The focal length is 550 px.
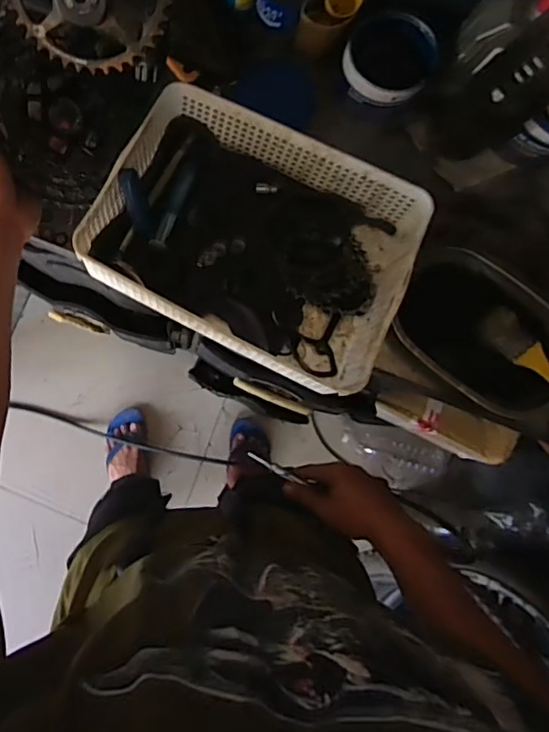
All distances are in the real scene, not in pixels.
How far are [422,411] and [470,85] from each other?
0.632 m

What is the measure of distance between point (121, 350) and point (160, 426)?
223mm

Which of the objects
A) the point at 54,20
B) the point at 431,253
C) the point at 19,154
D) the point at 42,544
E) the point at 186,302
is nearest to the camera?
the point at 54,20

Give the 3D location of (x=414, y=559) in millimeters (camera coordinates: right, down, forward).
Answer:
(129, 182, 611)

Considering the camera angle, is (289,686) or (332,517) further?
(332,517)

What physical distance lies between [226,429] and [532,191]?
0.935 meters

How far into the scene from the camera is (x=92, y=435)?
1.400m

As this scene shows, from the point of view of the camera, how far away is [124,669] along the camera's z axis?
273 mm

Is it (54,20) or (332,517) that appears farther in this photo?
(332,517)

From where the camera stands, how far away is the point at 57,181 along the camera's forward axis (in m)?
0.532

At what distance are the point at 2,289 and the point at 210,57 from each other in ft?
1.348

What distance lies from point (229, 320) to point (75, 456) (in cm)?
95.0

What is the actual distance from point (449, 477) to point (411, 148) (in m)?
0.965

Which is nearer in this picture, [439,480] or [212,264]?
[212,264]

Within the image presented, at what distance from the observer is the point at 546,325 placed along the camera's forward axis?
697mm

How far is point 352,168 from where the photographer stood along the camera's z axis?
61.0cm

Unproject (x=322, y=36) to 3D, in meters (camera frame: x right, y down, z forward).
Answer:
(0.055, -0.393, 0.614)

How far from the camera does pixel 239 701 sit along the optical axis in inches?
10.66

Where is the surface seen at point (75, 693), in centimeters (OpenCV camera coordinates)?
(-9.1, 14.2, 25.5)

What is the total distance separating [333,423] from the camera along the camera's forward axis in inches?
59.38

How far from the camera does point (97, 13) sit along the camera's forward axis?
380mm

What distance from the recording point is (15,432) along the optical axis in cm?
134.3

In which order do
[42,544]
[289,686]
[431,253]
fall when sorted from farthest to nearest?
1. [42,544]
2. [431,253]
3. [289,686]
